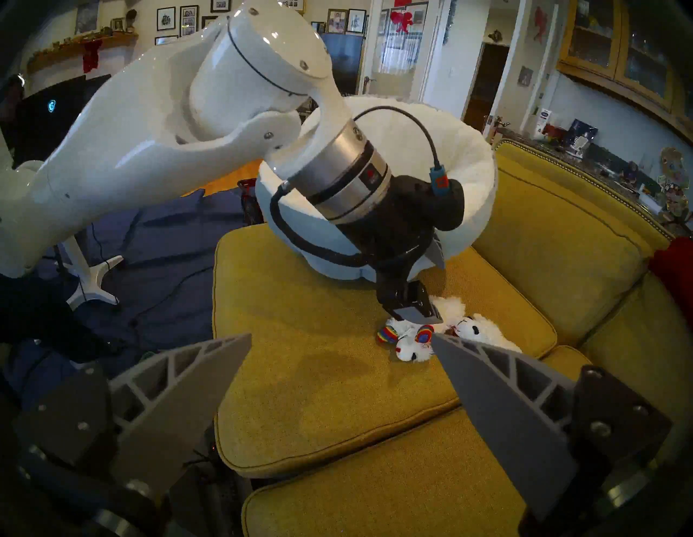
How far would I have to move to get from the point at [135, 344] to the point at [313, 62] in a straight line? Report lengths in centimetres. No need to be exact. 135 centimetres
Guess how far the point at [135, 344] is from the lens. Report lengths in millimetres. 1045 millimetres
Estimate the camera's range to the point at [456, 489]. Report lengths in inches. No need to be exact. 11 inches
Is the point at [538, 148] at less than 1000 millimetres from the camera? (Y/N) N
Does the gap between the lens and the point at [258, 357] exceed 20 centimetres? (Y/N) Y
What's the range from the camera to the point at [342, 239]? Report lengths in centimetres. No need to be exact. 40 centimetres
